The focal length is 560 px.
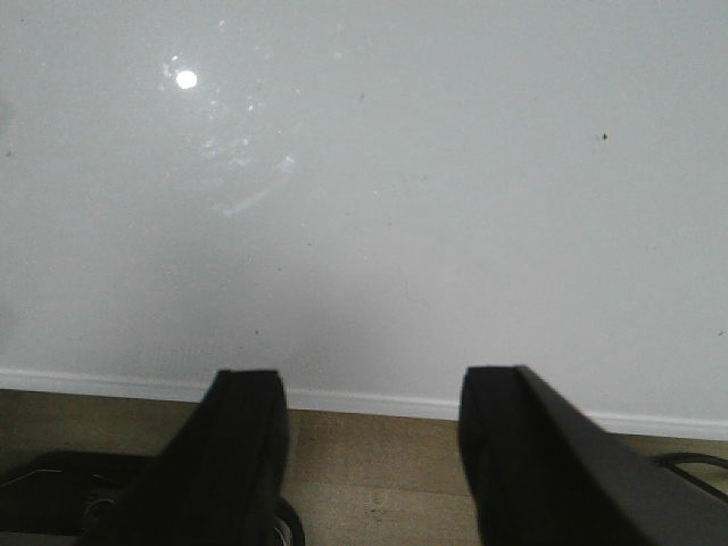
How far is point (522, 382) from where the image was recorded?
0.325 ft

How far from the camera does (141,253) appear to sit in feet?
1.00

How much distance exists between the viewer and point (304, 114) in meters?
0.33

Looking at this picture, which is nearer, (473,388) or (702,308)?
(473,388)

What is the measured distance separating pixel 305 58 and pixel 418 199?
0.366 ft

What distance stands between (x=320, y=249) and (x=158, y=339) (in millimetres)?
98

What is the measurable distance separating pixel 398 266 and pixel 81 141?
193mm

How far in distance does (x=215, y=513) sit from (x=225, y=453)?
0.01 meters

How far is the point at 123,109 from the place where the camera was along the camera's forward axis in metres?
0.33

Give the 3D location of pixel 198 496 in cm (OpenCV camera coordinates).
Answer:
(-2.2, 3.2, 7.5)

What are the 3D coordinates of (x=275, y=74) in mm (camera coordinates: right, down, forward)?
(-51, -112, 339)

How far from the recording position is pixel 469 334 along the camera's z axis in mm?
310

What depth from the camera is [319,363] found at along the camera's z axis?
0.30m

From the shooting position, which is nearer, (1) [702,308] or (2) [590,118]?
(1) [702,308]

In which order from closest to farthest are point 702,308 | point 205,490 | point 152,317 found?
point 205,490 → point 152,317 → point 702,308

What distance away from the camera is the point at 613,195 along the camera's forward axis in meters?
0.34

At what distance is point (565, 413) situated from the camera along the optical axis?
0.09m

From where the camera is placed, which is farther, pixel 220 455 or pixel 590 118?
pixel 590 118

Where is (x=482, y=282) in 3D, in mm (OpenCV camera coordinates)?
(69, 13, 318)

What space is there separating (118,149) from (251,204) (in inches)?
3.20

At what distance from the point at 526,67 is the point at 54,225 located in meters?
0.29

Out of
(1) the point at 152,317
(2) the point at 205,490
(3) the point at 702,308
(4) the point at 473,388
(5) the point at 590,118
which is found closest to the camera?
(2) the point at 205,490

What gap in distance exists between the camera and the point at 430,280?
31.5cm
